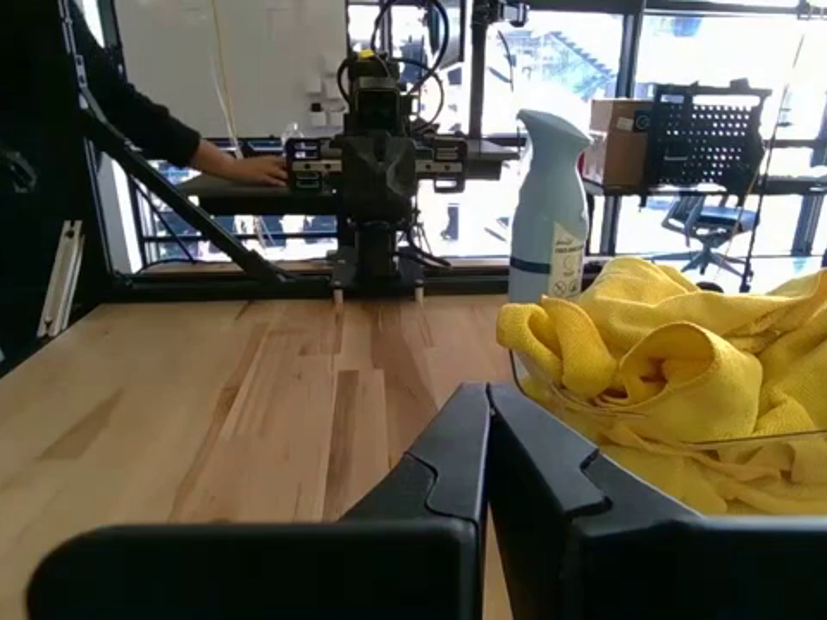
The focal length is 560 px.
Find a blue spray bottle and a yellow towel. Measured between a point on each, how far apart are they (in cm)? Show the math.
Blue spray bottle: at (552, 214), depth ≈ 42.2 cm
Yellow towel: at (700, 371), depth ≈ 28.4 cm
Gap in the image plane ≈ 11.4 cm
Depth gap = 42.2 - 28.4 = 13.8 cm
Total distance = √(gap in the image plane² + depth gap²) = √(11.4² + 13.8²) = 17.9 cm
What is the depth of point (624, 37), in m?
3.534
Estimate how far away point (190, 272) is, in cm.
78.5
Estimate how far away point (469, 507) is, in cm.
6.1
